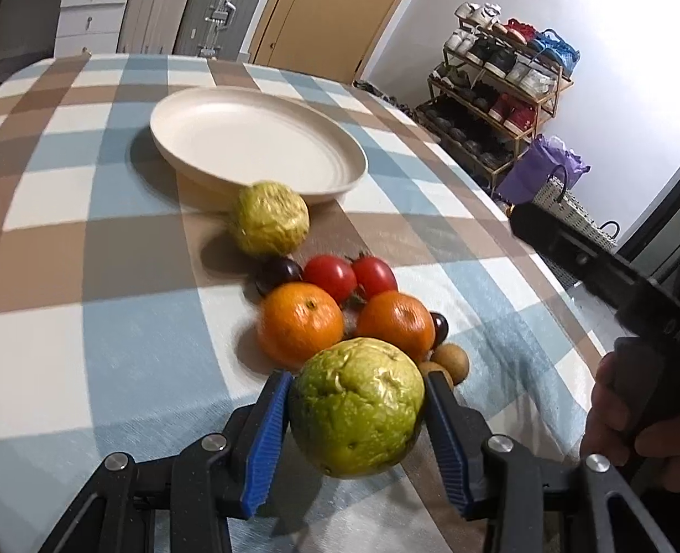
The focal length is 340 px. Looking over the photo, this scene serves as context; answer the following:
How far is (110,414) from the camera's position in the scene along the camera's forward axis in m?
0.124

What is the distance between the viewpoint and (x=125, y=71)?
37.1 centimetres

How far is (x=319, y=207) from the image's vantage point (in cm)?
30.4

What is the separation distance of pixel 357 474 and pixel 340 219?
23.9 centimetres

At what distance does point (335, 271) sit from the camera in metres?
0.210

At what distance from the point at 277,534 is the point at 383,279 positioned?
16.7 centimetres

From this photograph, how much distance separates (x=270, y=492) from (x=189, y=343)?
0.088 metres

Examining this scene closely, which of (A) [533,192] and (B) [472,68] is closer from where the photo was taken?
(A) [533,192]

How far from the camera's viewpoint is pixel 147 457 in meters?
0.120

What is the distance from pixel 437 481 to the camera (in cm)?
16.4

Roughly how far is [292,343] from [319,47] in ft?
10.881

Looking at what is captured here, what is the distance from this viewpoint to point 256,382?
172 mm

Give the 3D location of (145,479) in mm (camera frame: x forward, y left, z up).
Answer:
(63, 49, -49)

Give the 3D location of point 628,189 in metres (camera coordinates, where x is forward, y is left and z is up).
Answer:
(1.321, -1.569, 0.498)

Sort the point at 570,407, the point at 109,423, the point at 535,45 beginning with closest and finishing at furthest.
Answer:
the point at 109,423, the point at 570,407, the point at 535,45

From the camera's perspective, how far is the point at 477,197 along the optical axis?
1.695 ft

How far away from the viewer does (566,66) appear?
1254 mm

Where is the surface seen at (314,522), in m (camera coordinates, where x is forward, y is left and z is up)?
(0.129, 0.014, -0.115)

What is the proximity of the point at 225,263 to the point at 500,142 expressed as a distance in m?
2.022

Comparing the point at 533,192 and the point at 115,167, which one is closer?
the point at 115,167

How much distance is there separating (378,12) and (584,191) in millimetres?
2496

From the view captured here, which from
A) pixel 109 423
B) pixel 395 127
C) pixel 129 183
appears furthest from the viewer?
pixel 395 127
